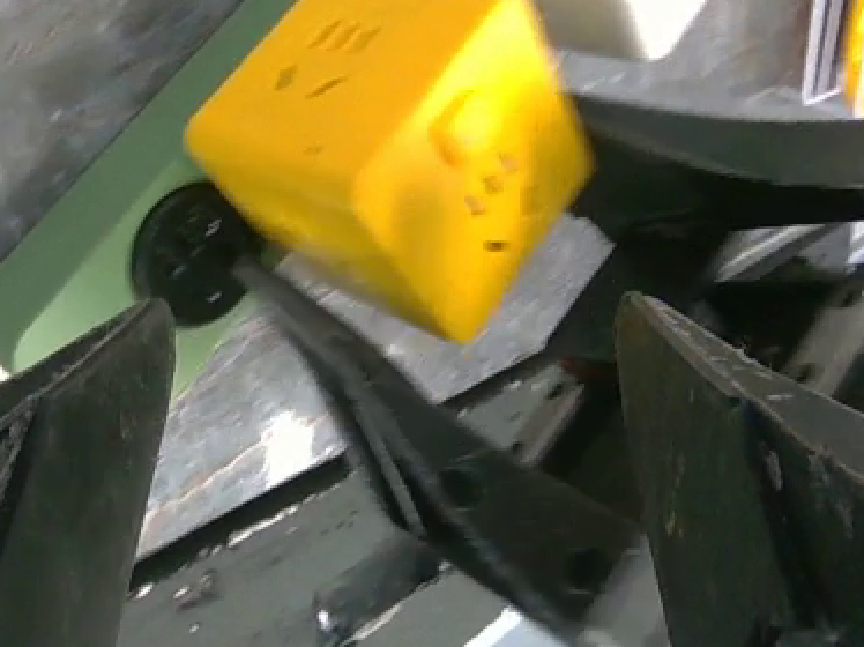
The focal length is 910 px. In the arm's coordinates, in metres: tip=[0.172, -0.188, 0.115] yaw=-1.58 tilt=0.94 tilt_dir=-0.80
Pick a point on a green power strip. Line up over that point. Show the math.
Green power strip: at (63, 280)
Spot straight below the gripper: (133, 216)
Gap right in the picture ≈ -0.017 m
Gap up in the picture ≈ -0.012 m
Picture right, in the arm's axes = (cos(yaw), sin(yaw)) = (cos(-1.58), sin(-1.58)) = (-0.009, -1.000)
Picture up, in the arm's axes = (-sin(yaw), cos(yaw)) = (1.000, -0.009)
Move = gap right × picture right + gap up × picture up = -0.017 × (-0.009, -1.000) + (-0.012) × (1.000, -0.009) = (-0.012, 0.017) m
Target = tip + move = (0.172, -0.188) + (-0.012, 0.017) = (0.160, -0.171) m
Distance to move = √((-0.012)² + 0.017²) = 0.021 m
Lined up to begin with (within 0.02 m)? 0.021 ≥ 0.02, so no
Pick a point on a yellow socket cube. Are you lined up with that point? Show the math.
Yellow socket cube: at (398, 137)
Spot straight below the gripper: (133, 216)
Gap right in the picture ≈ 0.024 m
Gap up in the picture ≈ 0.024 m
Picture right, in the arm's axes = (cos(yaw), sin(yaw)) = (cos(-1.58), sin(-1.58)) = (-0.009, -1.000)
Picture up, in the arm's axes = (-sin(yaw), cos(yaw)) = (1.000, -0.009)
Move = gap right × picture right + gap up × picture up = 0.024 × (-0.009, -1.000) + 0.024 × (1.000, -0.009) = (0.024, -0.024) m
Target = tip + move = (0.172, -0.188) + (0.024, -0.024) = (0.196, -0.212) m
Distance to move = √(0.024² + (-0.024)²) = 0.034 m
Lined up (within 0.02 m)? 0.034 ≥ 0.02, so no
